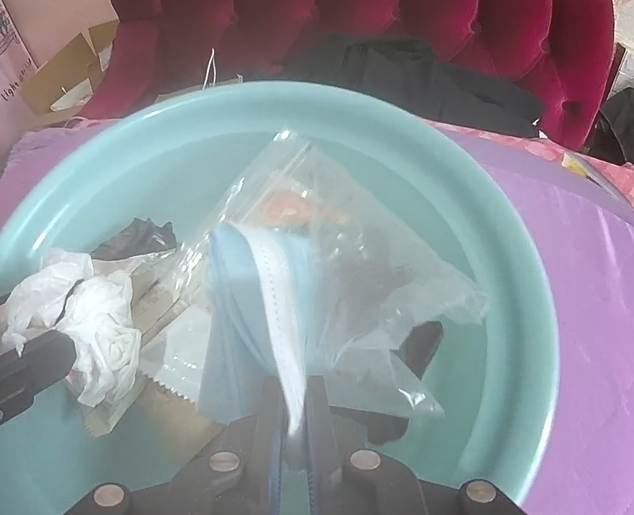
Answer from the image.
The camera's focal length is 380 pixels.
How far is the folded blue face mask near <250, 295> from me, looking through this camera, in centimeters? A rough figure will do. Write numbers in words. Twelve centimetres.
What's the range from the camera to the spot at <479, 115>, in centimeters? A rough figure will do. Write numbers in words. Sixty-four centimetres.
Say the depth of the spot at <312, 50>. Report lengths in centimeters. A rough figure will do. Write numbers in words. Sixty-four centimetres.
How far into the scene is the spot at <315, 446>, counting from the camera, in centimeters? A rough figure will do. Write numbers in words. Eight centimetres.
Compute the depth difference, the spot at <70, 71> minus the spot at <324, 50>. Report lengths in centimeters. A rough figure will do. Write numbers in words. Twenty-eight centimetres.
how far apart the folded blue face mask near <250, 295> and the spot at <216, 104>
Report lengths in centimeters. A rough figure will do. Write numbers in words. Fourteen centimetres.
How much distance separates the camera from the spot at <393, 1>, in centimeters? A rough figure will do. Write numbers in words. Sixty-seven centimetres.
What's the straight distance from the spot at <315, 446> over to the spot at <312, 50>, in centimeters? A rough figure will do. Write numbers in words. Seventy-one centimetres.
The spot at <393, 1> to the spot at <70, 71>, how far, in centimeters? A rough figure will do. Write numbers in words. Ninety-six centimetres.
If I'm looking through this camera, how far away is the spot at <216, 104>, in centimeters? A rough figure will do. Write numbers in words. Twenty centimetres.
